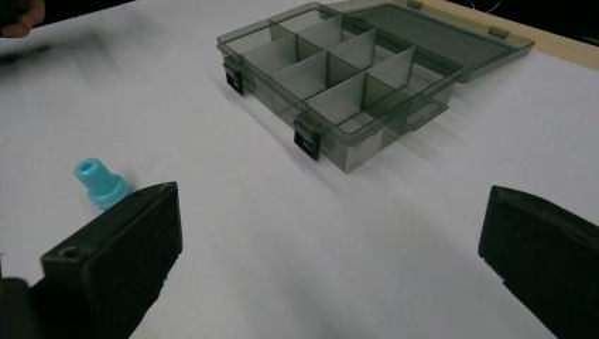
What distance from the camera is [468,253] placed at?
0.185m

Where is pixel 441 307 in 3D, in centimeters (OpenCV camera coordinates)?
(7.8, 7.5, 16.6)

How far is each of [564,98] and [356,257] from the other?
0.816ft

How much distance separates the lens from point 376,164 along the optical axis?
24.0 centimetres

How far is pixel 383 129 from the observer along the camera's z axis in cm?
22.5

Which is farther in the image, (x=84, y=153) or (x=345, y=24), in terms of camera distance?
(x=345, y=24)

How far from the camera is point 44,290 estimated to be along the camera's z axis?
0.179 ft

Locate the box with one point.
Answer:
(339,79)

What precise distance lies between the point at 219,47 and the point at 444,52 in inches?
9.41

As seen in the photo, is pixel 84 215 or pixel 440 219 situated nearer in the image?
pixel 440 219

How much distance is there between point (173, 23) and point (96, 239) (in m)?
0.474

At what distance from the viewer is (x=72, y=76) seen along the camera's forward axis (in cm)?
36.6

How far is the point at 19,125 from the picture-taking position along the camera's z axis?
31.1 centimetres

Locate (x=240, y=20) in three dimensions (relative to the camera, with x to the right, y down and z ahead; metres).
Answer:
(-0.083, -0.212, 0.437)

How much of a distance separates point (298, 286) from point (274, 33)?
0.873ft

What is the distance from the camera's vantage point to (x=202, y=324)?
0.172 metres

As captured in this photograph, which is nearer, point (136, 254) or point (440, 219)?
point (136, 254)

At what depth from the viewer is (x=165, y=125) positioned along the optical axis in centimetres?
29.3
